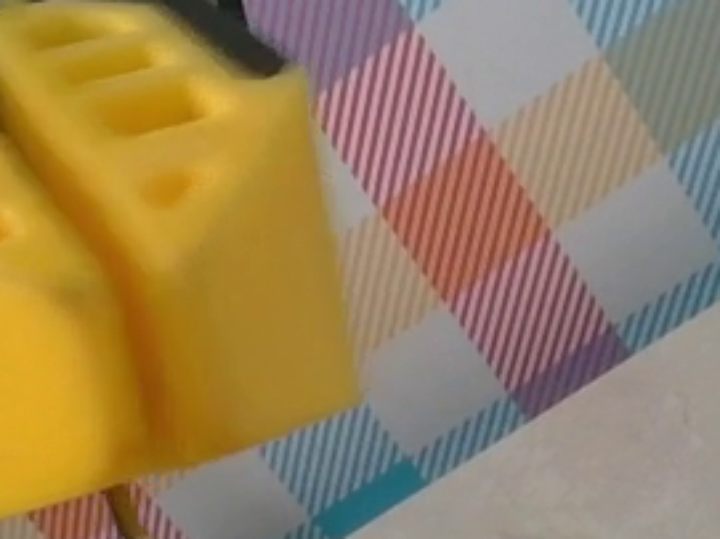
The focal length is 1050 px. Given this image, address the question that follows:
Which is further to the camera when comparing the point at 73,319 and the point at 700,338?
the point at 700,338

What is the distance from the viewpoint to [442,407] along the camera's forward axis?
78.6cm

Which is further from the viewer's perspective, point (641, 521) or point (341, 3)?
point (341, 3)

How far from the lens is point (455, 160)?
0.73 m

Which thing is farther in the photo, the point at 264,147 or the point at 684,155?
the point at 684,155

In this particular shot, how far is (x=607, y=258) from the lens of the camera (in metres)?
0.77

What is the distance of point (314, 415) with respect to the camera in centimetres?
8.7

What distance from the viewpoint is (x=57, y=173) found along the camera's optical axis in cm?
8.3

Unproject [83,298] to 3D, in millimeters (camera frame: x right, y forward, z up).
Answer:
(-18, 66, -2)

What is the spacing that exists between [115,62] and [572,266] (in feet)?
2.26

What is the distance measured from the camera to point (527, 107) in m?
0.73

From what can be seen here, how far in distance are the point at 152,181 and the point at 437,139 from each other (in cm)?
65.4

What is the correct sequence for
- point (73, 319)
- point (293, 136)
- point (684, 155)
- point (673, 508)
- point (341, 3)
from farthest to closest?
point (684, 155) → point (341, 3) → point (673, 508) → point (293, 136) → point (73, 319)

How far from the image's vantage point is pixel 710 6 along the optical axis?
2.394 ft

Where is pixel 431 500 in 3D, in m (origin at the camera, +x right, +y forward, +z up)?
(0.046, 0.707, -0.154)

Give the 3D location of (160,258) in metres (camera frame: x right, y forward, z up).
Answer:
(-0.013, 0.068, 0.001)

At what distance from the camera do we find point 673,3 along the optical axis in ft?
2.38

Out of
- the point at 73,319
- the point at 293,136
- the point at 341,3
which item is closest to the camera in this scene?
the point at 73,319

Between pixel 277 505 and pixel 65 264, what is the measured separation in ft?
2.44

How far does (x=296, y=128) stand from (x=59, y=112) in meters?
0.02

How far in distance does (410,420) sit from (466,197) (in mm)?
170

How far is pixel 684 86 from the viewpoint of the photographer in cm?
74.3

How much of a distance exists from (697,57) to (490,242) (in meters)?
0.18
